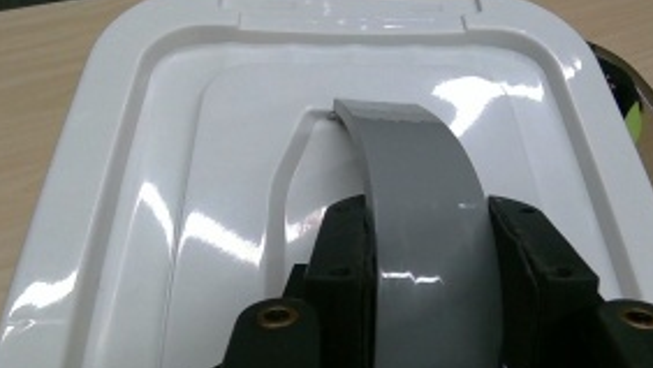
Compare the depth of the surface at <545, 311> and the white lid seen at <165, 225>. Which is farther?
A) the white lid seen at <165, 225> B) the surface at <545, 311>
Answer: A
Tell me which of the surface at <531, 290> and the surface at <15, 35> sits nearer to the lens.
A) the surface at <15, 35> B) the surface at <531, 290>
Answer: B
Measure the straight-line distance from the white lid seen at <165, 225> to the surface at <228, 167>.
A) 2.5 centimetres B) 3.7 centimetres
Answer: A
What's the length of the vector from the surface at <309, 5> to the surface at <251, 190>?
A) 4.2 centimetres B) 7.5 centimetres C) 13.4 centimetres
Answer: B
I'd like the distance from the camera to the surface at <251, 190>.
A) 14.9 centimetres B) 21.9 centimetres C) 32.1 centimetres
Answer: A
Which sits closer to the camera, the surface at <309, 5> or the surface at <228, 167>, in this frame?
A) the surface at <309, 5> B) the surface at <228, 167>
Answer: B
